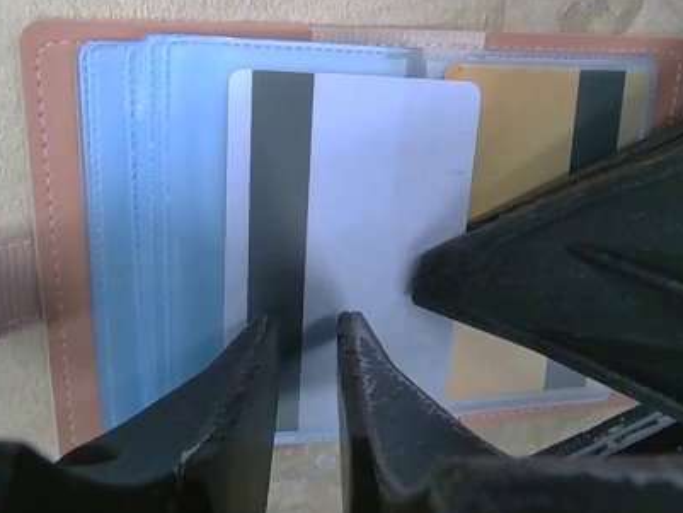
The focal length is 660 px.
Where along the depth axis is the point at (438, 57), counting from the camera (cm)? Measured from the camera, the point at (438, 57) is 15.1 centimeters away.
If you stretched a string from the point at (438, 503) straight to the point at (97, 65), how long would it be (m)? A straight line from the point at (438, 503) to the point at (97, 65) would be 0.118 meters long.
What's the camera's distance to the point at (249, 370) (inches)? The point at (249, 370) is at a depth of 4.2 inches.
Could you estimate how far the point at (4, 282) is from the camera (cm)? Relative to the camera, the point at (4, 282) sits at a depth of 13.5 centimeters.
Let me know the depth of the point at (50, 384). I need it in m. The camera is separated from the point at (50, 384) by 0.148 meters.
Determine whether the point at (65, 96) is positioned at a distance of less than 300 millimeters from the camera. yes
